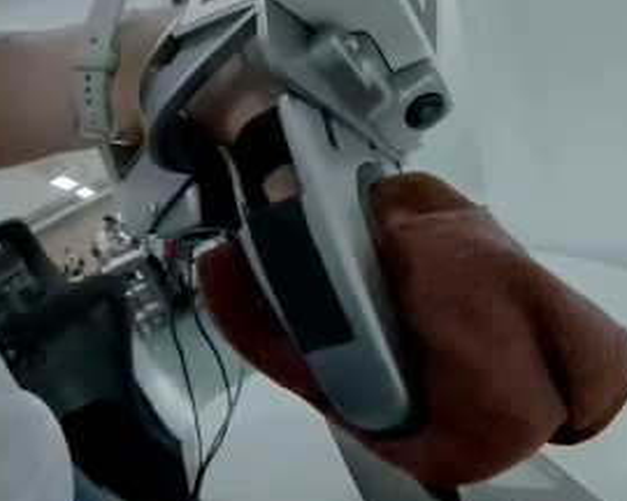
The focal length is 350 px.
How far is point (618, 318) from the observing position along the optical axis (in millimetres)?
290

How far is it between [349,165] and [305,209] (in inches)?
1.03

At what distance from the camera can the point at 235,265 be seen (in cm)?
13.5

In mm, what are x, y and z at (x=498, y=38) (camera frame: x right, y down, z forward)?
(268, -364, 502)

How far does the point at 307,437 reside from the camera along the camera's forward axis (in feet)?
1.037

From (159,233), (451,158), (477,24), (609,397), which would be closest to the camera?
(609,397)

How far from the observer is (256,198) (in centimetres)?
11.4

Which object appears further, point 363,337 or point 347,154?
point 347,154

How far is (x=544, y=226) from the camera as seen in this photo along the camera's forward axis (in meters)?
0.517

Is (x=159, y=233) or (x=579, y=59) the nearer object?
(x=159, y=233)

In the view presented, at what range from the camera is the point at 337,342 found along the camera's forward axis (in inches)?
3.93

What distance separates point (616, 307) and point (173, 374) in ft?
8.750

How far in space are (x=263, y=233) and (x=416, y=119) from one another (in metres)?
0.081

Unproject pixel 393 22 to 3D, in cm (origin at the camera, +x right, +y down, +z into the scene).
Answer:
(2.4, -8.6, 12.4)

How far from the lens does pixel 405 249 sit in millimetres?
109

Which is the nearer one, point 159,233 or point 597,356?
point 597,356

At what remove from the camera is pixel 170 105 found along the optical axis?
122 millimetres

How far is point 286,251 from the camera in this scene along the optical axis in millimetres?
105

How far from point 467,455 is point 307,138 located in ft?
0.355

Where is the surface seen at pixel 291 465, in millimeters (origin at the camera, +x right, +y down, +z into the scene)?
(-30, 192, 289)

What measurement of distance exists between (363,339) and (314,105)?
7.5cm

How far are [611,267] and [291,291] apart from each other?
53.0 centimetres

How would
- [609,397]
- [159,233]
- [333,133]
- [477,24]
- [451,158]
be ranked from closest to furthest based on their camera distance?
[609,397] → [333,133] → [159,233] → [477,24] → [451,158]
